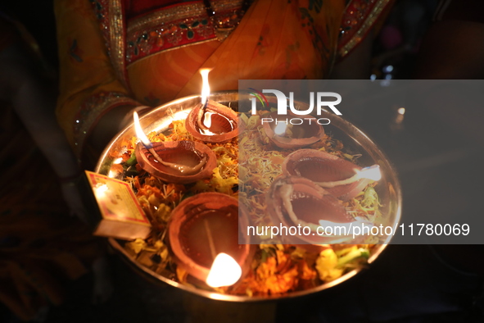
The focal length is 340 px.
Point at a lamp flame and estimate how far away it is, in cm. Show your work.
Position in the image: (205, 85)
Edge pixels: (204, 106), (205, 68)
Apparent size = √((205 − 204)² + (106 − 68)²) = 38 px
Actual size ≈ 3.4 cm
Depth = focal length × actual size / apparent size = 340 × 3.4 / 38 = 30.4 cm
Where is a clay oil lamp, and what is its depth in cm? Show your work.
Position in the image: (330, 172)
Edge pixels: (284, 160), (378, 179)
Apparent size = √((378 − 284)² + (179 − 160)²) = 96 px
Actual size ≈ 8.0 cm
Depth = focal length × actual size / apparent size = 340 × 8.0 / 96 = 28.3 cm
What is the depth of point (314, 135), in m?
0.313
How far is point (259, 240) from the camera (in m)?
0.247
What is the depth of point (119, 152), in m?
0.303
